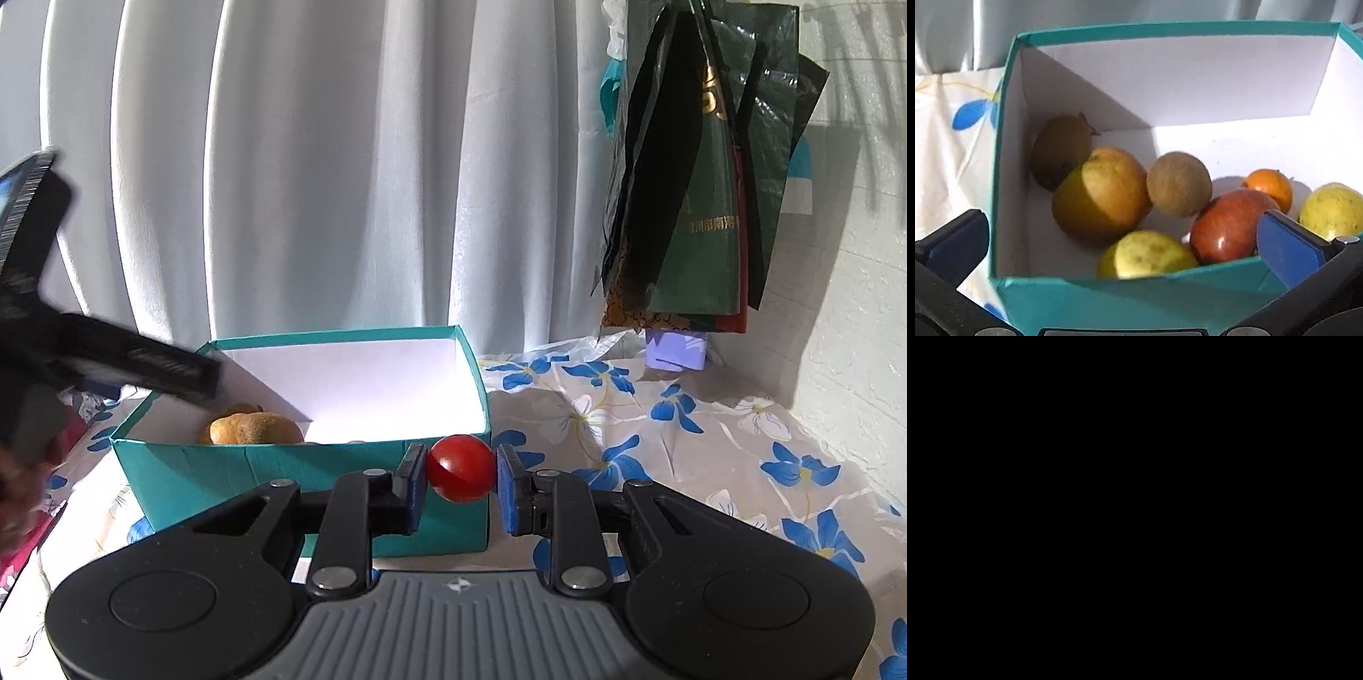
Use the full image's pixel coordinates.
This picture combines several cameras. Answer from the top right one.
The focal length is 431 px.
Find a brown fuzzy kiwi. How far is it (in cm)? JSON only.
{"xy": [1060, 150], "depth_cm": 32.9}
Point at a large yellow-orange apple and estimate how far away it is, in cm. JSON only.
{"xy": [1101, 202], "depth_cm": 25.7}
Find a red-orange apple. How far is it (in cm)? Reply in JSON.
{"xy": [1230, 228], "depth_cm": 24.5}
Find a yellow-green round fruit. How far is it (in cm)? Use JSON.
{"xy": [1336, 212], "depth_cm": 25.1}
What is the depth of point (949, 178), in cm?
34.4
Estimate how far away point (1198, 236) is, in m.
0.254
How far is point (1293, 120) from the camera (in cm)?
40.3
